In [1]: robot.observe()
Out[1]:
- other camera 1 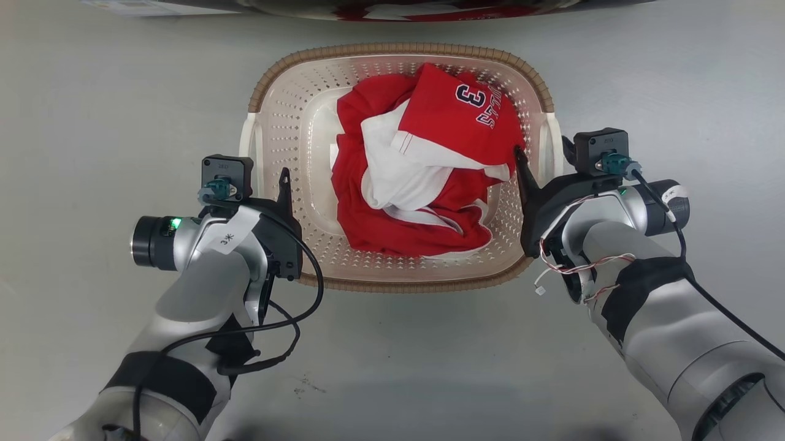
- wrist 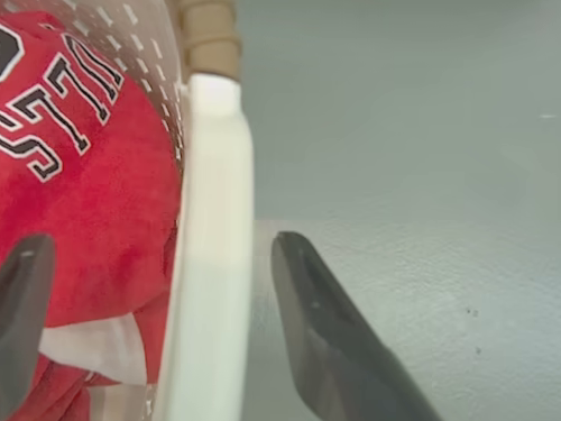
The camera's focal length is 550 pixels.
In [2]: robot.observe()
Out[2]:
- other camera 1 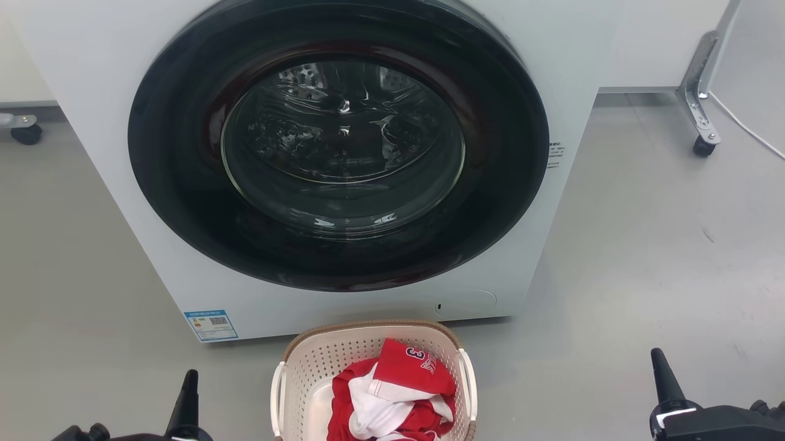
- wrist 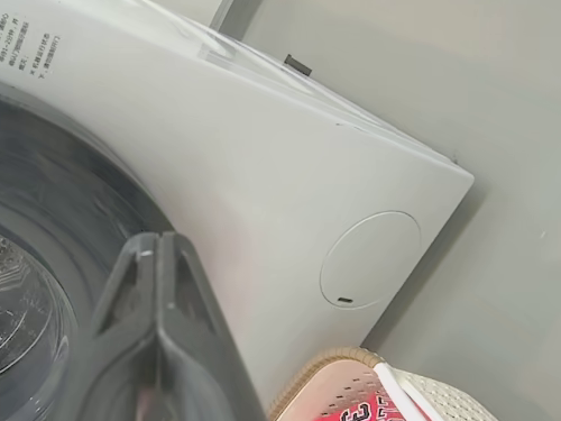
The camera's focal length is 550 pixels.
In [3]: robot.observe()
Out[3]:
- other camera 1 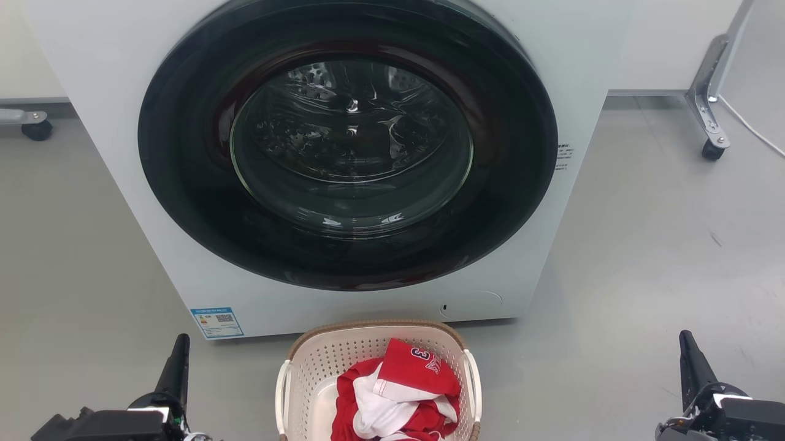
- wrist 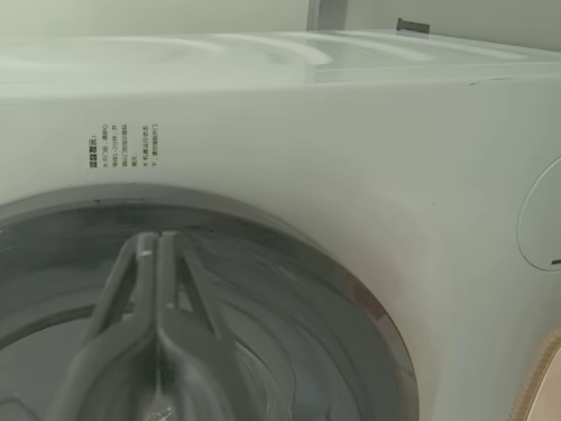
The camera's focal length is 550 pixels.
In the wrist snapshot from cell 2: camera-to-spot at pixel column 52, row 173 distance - 0.35 m
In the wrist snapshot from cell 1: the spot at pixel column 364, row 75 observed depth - 0.24 m
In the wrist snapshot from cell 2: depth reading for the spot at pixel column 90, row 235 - 0.39 m
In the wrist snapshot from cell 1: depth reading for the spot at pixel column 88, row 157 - 0.13 m
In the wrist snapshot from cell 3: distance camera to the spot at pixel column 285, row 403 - 0.46 m
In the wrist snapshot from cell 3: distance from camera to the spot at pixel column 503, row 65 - 0.49 m
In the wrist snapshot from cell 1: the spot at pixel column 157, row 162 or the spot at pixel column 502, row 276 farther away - The spot at pixel column 502, row 276
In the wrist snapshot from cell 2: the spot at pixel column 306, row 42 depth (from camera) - 0.92 m
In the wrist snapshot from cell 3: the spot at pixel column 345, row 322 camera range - 0.43 m
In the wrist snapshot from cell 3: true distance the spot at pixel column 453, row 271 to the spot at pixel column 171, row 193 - 0.25 m
